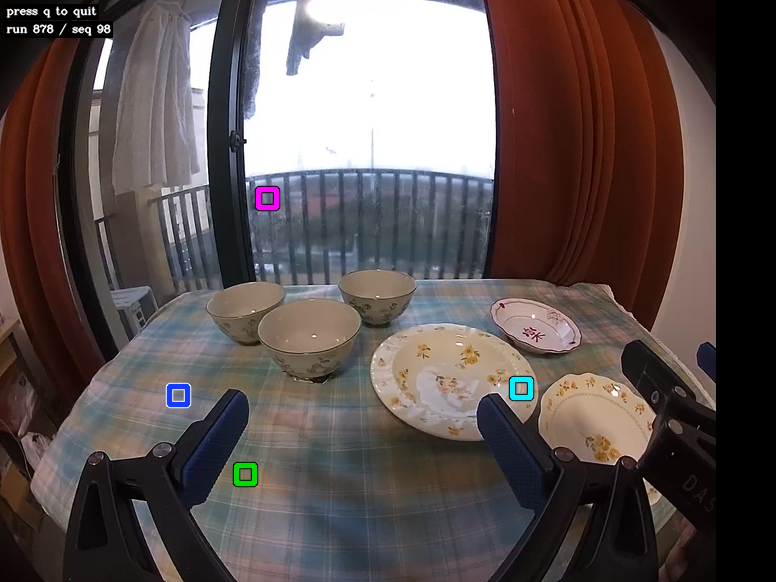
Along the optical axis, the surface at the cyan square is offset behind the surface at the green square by 5.8 cm.
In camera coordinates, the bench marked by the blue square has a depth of 29.3 cm.
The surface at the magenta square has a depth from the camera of 67.9 cm.
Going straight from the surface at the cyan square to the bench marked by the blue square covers 42.5 cm.
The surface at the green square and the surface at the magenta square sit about 67.5 cm from each other.
